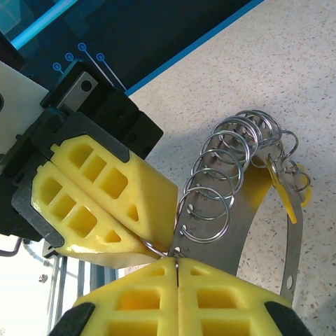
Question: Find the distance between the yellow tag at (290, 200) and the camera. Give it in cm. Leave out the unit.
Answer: 15.7

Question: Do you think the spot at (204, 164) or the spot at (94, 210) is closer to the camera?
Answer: spot at (94, 210)

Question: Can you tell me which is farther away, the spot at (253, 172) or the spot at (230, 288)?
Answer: spot at (253, 172)

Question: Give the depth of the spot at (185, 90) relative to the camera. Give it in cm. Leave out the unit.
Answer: 48.3

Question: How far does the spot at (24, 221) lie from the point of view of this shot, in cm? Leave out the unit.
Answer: 14.8

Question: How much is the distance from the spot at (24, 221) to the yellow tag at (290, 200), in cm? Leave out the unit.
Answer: 14.9

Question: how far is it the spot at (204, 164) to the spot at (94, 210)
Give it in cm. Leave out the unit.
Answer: 5.5

